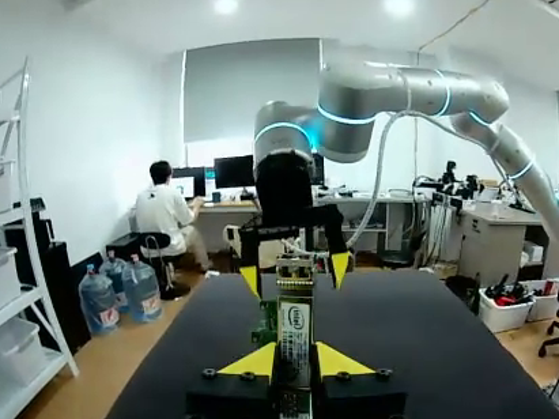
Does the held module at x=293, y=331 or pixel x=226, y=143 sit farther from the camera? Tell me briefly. It's pixel x=226, y=143.
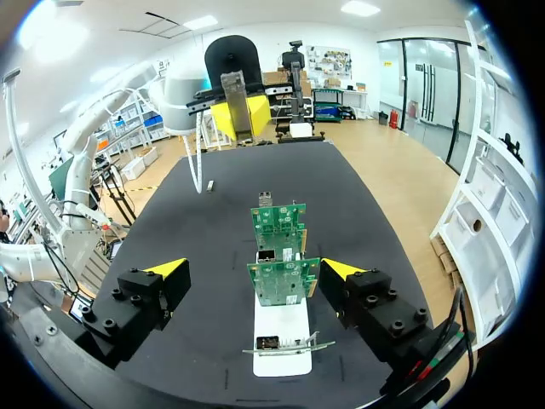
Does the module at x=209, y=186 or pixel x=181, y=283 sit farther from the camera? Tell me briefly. It's the module at x=209, y=186.
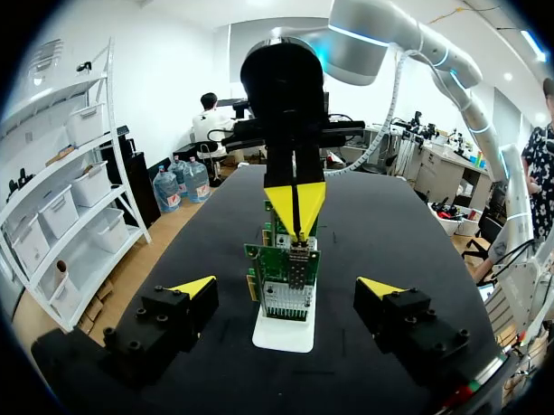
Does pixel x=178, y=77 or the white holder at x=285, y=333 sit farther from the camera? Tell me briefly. It's pixel x=178, y=77.
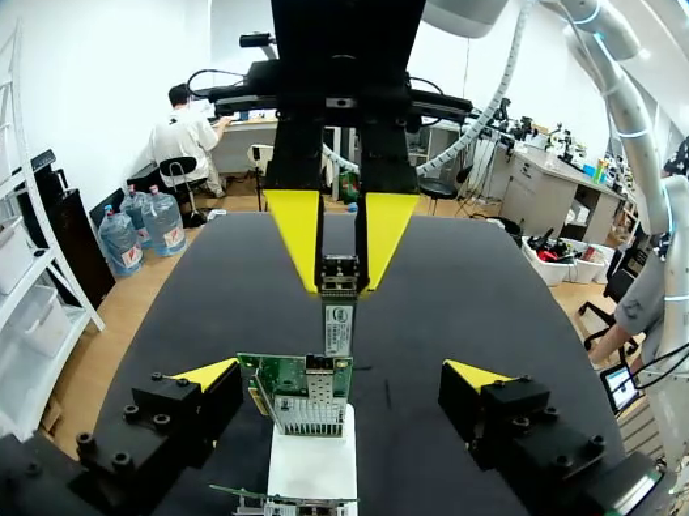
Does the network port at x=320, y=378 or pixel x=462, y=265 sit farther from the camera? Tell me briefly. It's pixel x=462, y=265.
